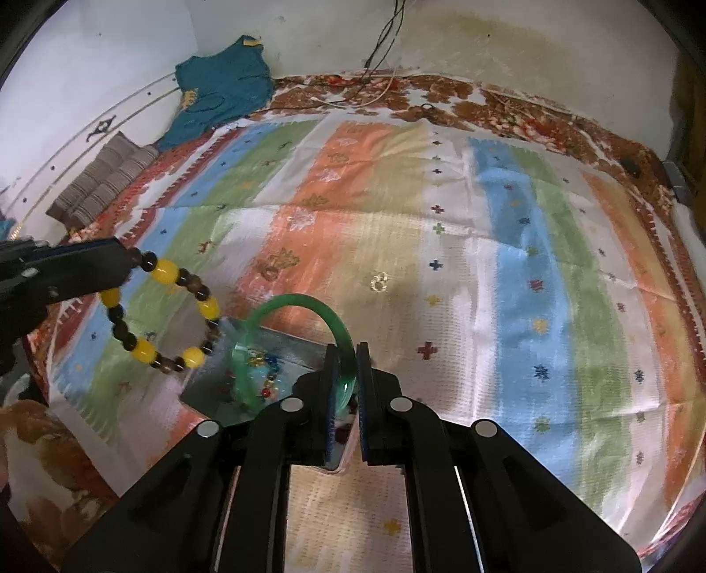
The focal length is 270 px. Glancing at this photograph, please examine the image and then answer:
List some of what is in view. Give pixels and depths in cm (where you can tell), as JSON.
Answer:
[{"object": "green bangle", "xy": [305, 302]}, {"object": "small gold earring", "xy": [380, 282], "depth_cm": 31.6}, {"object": "ring", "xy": [268, 273]}, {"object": "small metal tray", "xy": [287, 340], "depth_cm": 21.8}]

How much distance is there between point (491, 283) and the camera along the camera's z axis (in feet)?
0.98

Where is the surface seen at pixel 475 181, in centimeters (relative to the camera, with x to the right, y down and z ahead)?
(22.2, -19.2, 42.5)

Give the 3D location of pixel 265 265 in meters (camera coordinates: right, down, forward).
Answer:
(-0.112, -0.030, 0.338)

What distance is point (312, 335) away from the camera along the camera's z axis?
0.28m

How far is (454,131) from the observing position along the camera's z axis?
564mm

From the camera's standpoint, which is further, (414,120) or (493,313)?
(414,120)

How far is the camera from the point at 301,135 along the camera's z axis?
0.56 m

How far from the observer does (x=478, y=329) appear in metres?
0.27

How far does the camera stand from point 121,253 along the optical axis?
0.08 meters

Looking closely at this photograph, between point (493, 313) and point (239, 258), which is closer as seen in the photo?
point (493, 313)

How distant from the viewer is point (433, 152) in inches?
19.07

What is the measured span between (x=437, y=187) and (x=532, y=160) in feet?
1.10

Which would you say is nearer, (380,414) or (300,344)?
(380,414)

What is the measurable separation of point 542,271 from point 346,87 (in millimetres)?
837

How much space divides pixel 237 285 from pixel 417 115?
649 mm

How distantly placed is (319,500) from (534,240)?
16.40 inches

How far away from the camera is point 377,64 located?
742mm
